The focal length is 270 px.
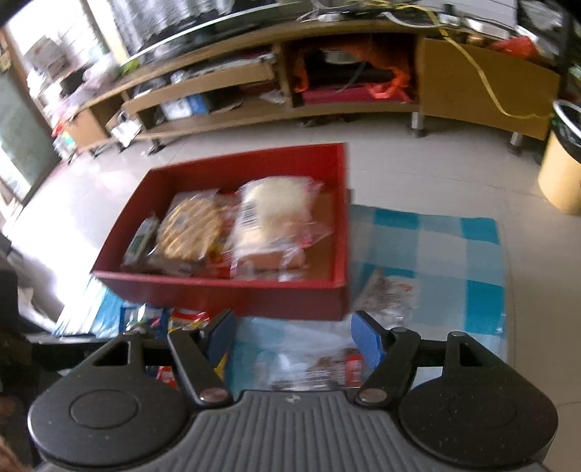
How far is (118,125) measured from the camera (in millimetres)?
1004

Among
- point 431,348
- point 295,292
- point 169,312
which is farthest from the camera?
point 169,312

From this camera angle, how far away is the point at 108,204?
0.980 meters

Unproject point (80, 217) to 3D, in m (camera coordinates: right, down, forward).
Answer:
(-1.027, -0.171, 1.009)

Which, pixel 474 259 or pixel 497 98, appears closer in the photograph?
pixel 474 259

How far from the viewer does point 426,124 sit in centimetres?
79.8

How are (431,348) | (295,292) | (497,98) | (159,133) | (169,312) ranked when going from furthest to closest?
(159,133), (497,98), (169,312), (295,292), (431,348)

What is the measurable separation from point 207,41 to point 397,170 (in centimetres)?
80.3

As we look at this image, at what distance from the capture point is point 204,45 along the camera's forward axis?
719 millimetres

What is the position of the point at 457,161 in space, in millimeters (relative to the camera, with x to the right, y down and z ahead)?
(502, -279, 681)

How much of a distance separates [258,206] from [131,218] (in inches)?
8.17

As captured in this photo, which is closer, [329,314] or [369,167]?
[329,314]

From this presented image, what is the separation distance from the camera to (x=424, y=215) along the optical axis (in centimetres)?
30.5

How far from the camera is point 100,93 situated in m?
0.901

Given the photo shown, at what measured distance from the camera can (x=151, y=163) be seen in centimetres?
104.8

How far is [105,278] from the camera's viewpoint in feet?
0.809

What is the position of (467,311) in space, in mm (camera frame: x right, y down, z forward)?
(167, 56, 217)

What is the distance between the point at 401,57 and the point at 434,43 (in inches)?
8.38

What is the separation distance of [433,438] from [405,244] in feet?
0.847

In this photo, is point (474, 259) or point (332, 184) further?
point (332, 184)

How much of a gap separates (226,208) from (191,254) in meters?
0.071

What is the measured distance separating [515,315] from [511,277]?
92mm

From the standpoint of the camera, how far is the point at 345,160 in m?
0.269
